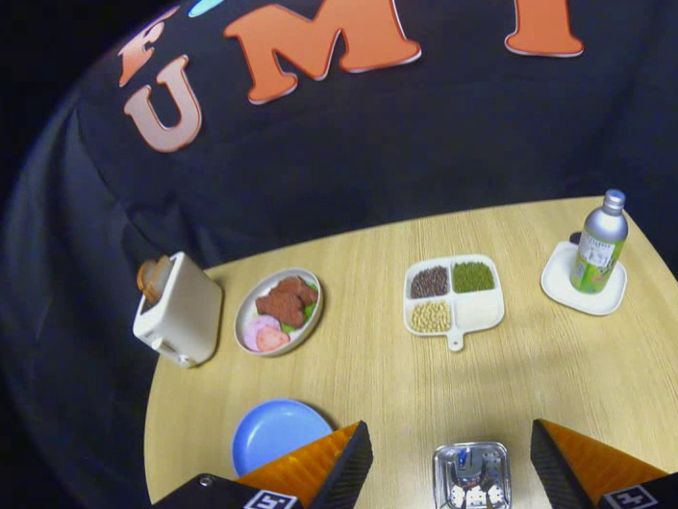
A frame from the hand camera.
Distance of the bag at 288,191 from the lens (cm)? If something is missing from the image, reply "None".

None

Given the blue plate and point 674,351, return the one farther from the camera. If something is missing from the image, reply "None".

the blue plate

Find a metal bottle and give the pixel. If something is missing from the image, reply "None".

600,241

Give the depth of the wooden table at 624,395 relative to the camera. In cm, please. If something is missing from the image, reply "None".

23.1 cm

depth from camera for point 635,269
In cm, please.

35.4 cm

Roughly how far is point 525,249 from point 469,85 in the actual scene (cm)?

39.4 cm

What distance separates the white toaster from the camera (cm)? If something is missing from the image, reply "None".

56.3 cm

